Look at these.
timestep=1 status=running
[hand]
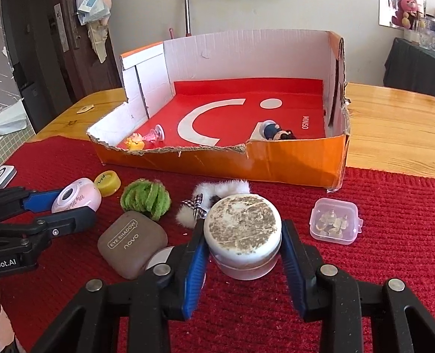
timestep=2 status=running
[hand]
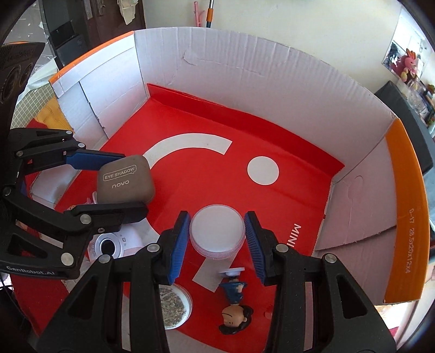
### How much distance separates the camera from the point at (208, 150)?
About 6.9 inches.

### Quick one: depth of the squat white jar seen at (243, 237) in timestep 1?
3.7 inches.

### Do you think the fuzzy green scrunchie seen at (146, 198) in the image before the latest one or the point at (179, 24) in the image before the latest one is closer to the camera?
The fuzzy green scrunchie seen at (146, 198) in the image before the latest one is closer to the camera.

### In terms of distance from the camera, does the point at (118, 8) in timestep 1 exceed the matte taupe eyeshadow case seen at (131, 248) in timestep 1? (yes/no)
yes

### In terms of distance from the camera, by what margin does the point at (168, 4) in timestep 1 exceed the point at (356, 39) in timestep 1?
My estimate is 7.9 inches.

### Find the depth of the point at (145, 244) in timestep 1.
It's 6.0 inches away.

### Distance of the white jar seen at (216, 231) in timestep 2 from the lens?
I'd say 4.2 inches.

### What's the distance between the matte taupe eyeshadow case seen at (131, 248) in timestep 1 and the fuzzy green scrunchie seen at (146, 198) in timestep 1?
About 1.7 inches apart.

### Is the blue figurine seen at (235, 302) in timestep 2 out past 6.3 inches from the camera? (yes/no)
no

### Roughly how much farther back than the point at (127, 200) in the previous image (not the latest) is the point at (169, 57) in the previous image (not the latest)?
It's 7.1 inches farther away.

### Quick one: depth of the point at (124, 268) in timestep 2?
Depth: 2.5 inches.

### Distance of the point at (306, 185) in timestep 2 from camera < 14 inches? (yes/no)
yes

